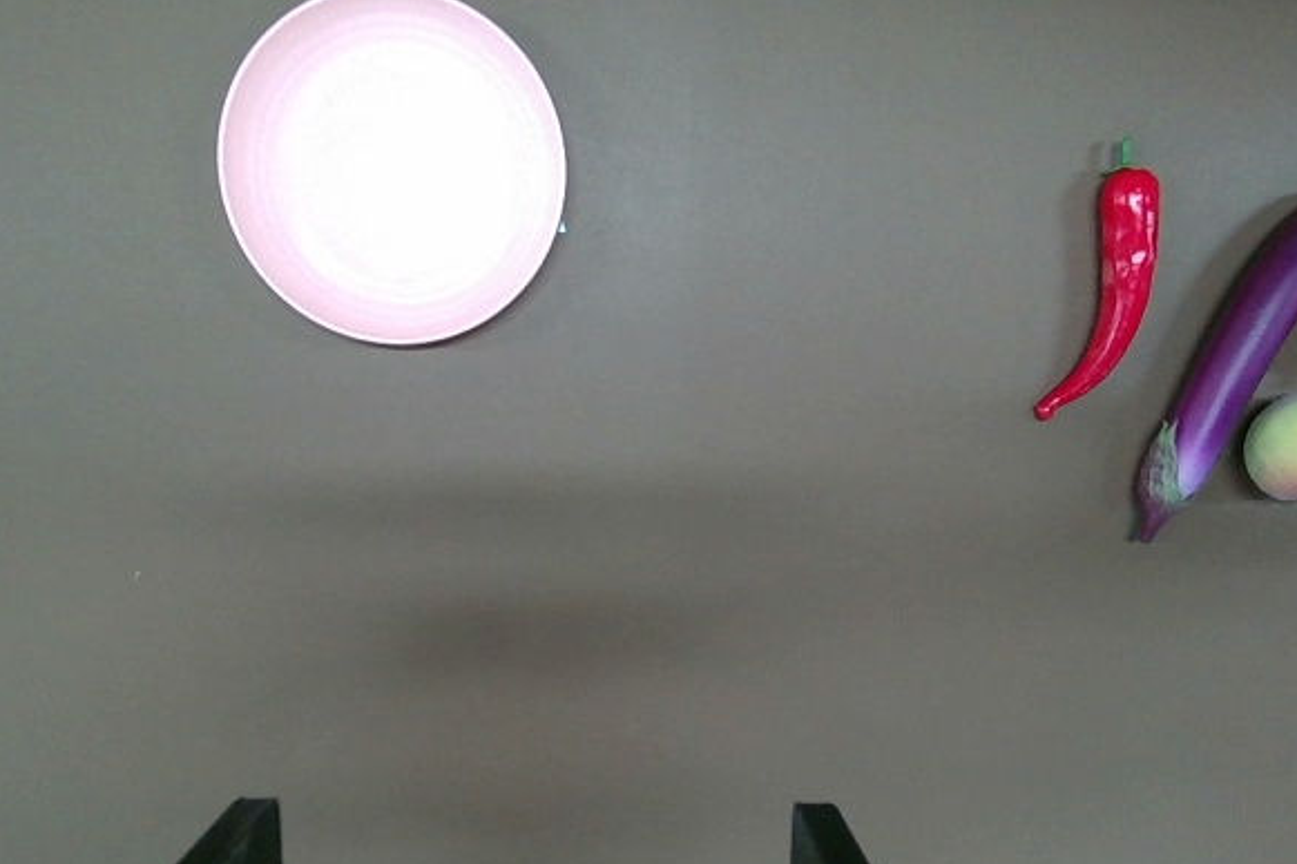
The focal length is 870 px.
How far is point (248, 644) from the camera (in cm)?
56.8
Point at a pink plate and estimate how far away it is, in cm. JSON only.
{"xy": [389, 164], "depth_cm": 50.8}
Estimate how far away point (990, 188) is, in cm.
53.7
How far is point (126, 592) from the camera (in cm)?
55.7
